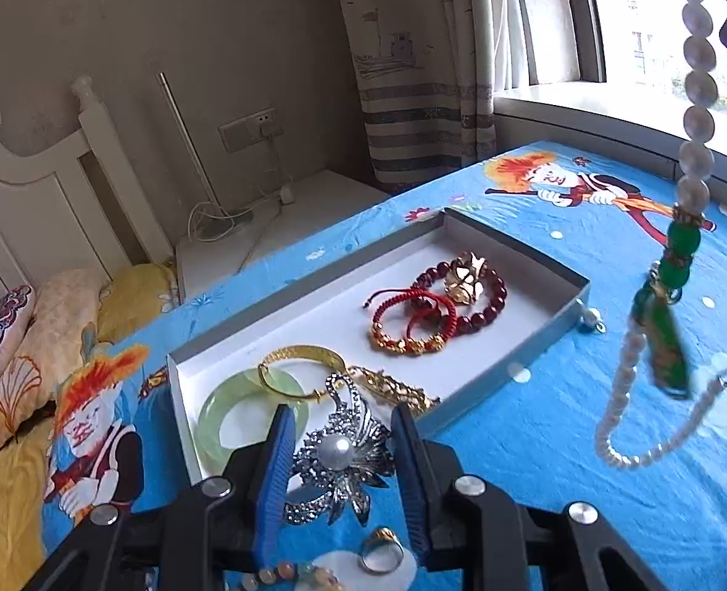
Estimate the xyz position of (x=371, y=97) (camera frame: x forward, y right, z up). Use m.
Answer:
(0.830, 0.023, 0.478)

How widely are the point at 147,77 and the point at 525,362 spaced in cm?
105.8

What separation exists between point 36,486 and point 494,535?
73.1 cm

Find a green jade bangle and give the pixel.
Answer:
[228, 417]

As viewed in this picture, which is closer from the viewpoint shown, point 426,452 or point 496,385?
point 426,452

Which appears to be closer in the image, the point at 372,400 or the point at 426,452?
the point at 426,452

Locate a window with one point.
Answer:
(652, 38)

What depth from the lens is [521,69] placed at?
69.7cm

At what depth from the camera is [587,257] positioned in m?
0.309

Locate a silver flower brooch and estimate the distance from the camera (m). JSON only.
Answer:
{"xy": [339, 450], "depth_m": 0.107}

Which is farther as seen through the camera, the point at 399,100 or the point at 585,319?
the point at 399,100

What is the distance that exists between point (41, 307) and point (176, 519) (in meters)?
0.966

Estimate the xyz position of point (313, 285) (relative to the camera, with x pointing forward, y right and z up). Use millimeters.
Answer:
(324, -42, 9)

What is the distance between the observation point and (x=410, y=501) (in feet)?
0.269

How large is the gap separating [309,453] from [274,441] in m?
0.020

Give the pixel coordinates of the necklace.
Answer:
[698,119]

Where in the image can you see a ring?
(380,552)

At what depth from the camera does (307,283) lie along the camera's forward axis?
0.322 m

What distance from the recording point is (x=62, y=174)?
72.5cm

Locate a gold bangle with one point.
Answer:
[302,364]

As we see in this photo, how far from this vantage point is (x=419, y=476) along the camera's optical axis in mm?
81

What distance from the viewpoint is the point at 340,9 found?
90.9 centimetres

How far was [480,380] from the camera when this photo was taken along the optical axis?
0.669 feet
